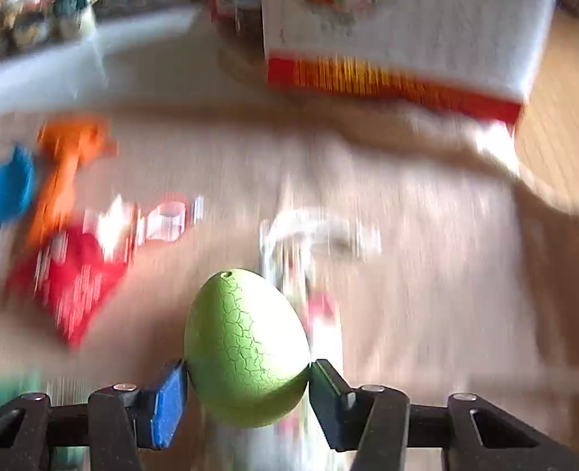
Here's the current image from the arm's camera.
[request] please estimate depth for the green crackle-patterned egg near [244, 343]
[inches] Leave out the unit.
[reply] 4.4
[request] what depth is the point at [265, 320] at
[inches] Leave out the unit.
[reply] 4.5
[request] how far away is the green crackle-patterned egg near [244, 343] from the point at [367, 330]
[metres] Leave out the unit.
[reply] 0.187
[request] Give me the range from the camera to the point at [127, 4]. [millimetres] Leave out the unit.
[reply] 539
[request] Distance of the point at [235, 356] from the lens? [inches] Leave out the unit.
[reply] 4.3
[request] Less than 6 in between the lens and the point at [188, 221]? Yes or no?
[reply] no
